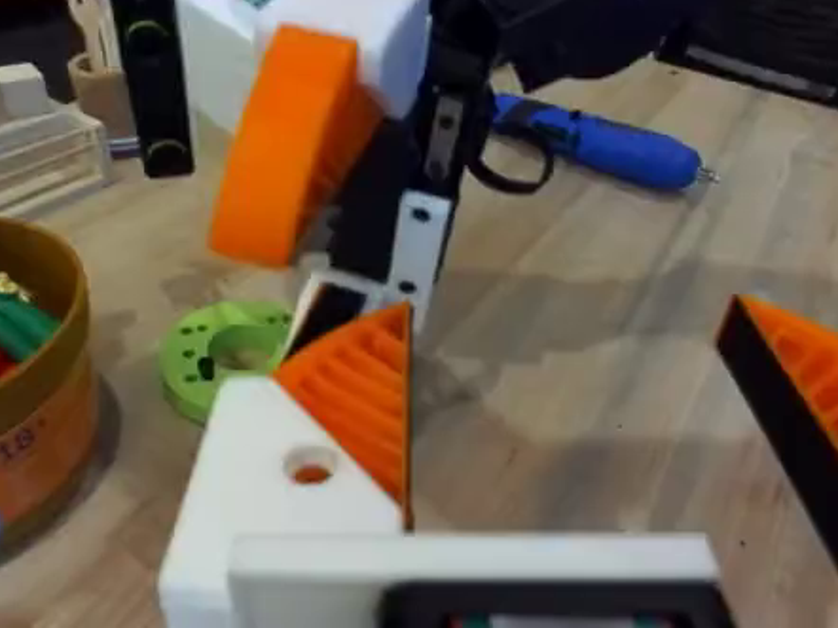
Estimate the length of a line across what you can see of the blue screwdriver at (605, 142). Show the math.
Physical span ≈ 4.2 cm
Edges: (598, 170), (611, 123)
Span in pixels = sqrt((611 - 598)^2 + (170 - 123)^2) = 49 px
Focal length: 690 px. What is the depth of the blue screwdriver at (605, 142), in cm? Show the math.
Depth = focal length * physical span / span in pixels = 690 * 4.2 / 49 = 59.1 cm
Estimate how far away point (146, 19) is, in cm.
31.2
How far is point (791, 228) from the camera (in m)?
0.582
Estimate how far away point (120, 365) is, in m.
0.391
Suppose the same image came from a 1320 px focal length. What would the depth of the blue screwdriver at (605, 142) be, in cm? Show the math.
Depth = focal length * physical span / span in pixels = 1320 * 4.2 / 49 = 113.1 cm
